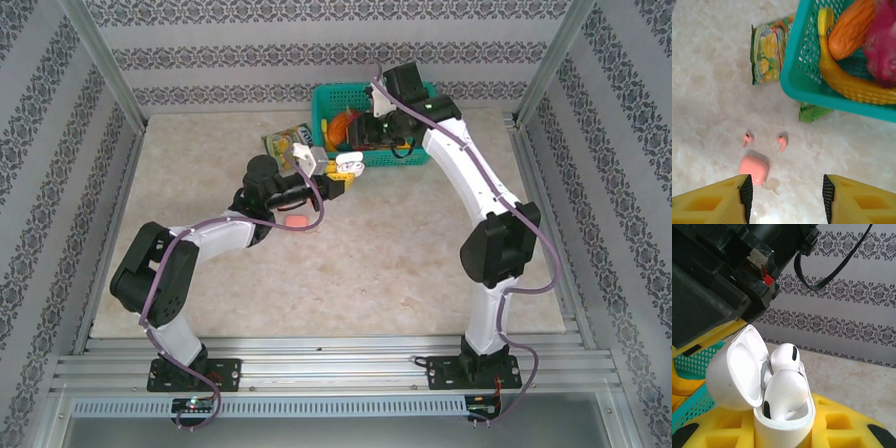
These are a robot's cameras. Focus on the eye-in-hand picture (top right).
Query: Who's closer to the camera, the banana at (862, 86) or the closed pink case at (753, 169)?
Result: banana
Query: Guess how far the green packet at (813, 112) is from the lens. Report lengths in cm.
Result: 32.2
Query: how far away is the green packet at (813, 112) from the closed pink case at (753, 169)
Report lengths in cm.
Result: 15.9
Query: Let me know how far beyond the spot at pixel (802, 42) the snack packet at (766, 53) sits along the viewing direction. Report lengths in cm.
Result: 10.8
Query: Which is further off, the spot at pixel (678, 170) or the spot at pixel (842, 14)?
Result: spot at pixel (678, 170)
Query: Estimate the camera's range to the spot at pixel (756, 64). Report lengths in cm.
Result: 38.5
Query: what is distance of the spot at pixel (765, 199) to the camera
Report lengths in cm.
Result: 35.2
